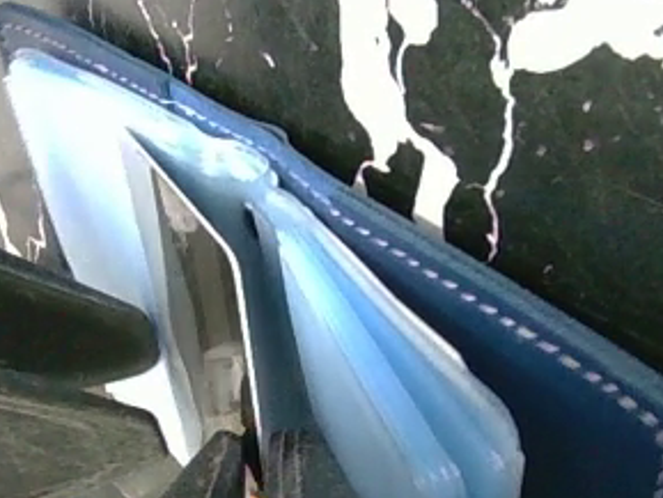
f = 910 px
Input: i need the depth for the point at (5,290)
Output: about 17.1 centimeters
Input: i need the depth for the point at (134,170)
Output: about 15.9 centimeters
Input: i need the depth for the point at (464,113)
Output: about 10.6 centimeters
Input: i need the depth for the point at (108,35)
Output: about 16.6 centimeters
